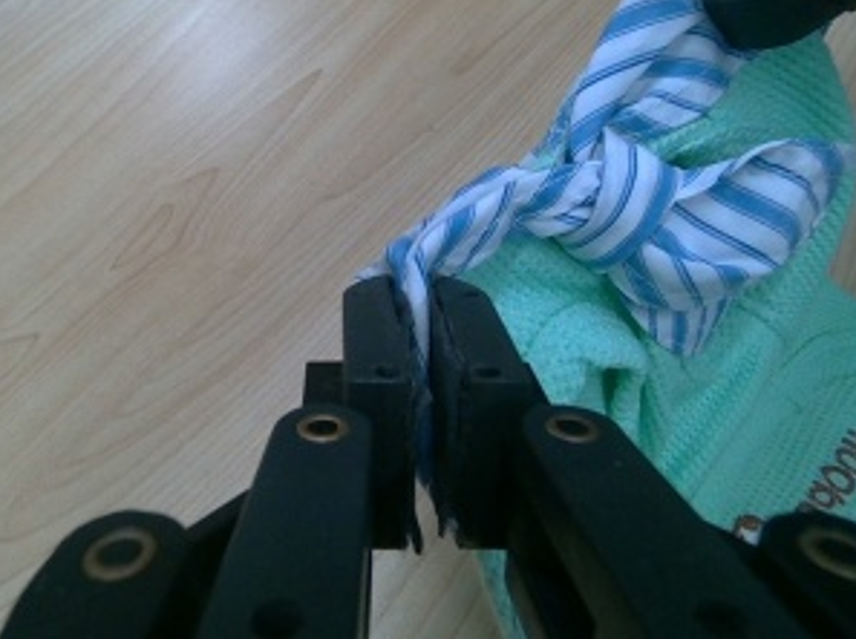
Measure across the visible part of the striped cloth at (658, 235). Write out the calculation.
Actual size ≈ 4.2 cm
Endpoints: (549, 134), (729, 300)
Size in the image = √((729 − 549)² + (300 − 134)²) = 245 px
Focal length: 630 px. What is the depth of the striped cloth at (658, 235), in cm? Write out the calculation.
Distance from the camera = focal length × actual size / size in the image = 630 × 4.2 / 245 = 10.8 cm
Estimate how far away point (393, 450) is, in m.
0.076
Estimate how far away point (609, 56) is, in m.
0.126
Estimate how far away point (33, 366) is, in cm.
23.3
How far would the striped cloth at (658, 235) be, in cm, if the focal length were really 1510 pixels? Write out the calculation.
Distance from the camera = focal length × actual size / size in the image = 1510 × 4.2 / 245 = 25.9 cm
